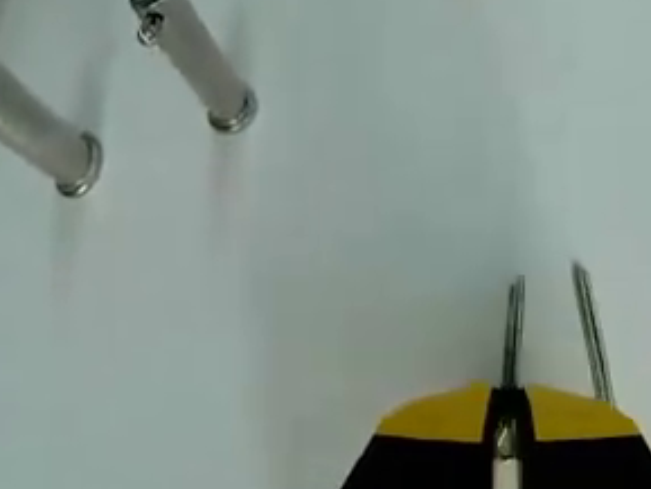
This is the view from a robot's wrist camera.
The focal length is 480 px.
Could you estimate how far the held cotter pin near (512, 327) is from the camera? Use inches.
4.9 inches
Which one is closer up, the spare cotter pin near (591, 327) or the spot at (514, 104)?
the spare cotter pin near (591, 327)
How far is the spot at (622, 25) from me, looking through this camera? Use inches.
5.4 inches
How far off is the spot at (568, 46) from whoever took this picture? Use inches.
5.5 inches
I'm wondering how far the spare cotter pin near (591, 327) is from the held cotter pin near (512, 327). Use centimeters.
2.3 centimeters
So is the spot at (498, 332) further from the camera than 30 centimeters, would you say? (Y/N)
N
